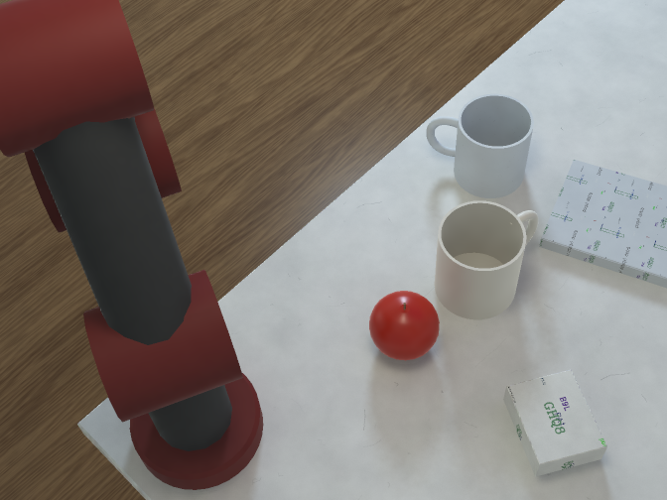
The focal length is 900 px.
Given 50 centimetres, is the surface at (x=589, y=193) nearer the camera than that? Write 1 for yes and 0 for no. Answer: 0
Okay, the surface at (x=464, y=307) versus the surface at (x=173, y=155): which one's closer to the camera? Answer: The surface at (x=464, y=307)
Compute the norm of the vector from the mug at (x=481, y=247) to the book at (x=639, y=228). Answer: 17.3 centimetres
